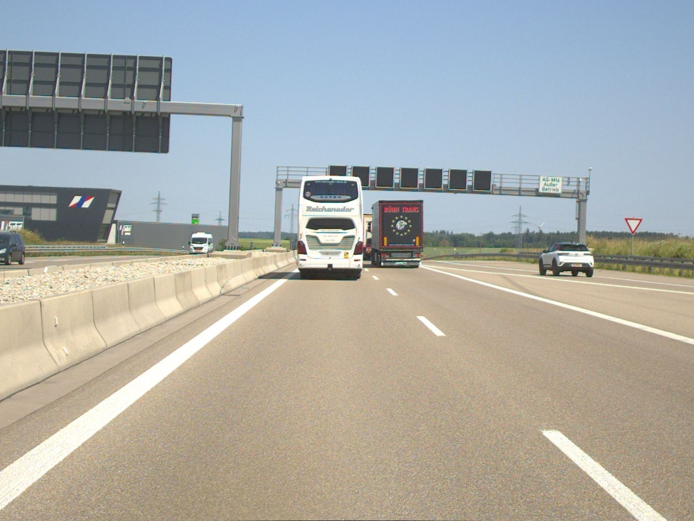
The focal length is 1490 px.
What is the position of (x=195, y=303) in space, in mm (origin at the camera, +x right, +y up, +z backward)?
(-3172, -890, -31209)

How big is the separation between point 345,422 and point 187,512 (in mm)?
4381

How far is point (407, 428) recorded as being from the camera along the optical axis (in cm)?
1221

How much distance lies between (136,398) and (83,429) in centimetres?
243

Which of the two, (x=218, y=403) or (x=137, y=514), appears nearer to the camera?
(x=137, y=514)

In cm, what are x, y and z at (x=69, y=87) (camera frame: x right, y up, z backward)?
(-1226, 759, -6549)

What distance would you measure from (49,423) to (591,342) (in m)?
12.5

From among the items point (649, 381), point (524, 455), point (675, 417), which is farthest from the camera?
point (649, 381)

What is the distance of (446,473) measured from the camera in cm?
1017

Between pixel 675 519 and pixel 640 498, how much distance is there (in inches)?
24.7

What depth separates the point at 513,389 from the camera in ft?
51.3

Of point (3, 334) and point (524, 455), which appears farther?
point (3, 334)

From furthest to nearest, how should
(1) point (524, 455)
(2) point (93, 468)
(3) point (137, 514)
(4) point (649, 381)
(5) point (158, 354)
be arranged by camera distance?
(5) point (158, 354) → (4) point (649, 381) → (1) point (524, 455) → (2) point (93, 468) → (3) point (137, 514)

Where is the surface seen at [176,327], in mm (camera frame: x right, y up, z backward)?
(-2977, -1160, -25916)

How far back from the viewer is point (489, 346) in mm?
22184

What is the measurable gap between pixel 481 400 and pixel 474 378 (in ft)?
8.06

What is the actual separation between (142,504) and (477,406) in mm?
5964

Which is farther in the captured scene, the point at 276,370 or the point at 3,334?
the point at 276,370

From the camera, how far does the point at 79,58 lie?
65.5 metres

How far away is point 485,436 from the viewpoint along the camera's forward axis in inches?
468

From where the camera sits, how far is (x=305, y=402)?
1433 centimetres

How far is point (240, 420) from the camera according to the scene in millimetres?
12758

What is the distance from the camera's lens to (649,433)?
12278 mm
